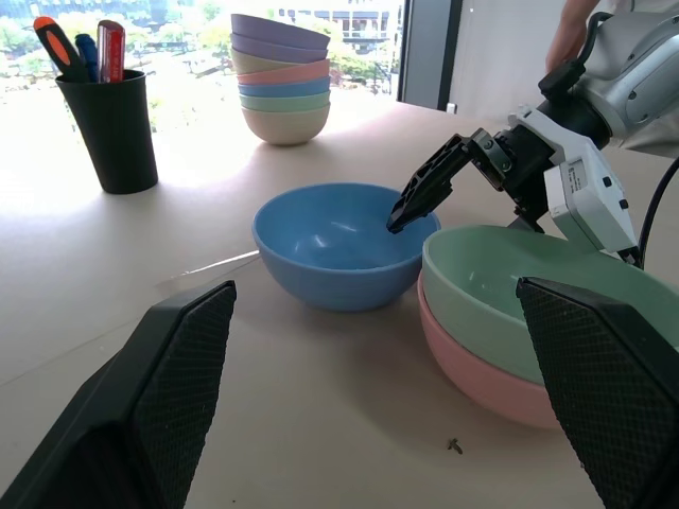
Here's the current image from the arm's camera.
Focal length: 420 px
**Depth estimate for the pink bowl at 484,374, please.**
approx. 18.7 centimetres

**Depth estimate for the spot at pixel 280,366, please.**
approx. 25.1 centimetres

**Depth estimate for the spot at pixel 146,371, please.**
approx. 6.3 centimetres

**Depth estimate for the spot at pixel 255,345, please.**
approx. 26.6 centimetres

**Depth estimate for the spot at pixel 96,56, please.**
approx. 39.8 centimetres

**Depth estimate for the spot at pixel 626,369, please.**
approx. 6.5 centimetres

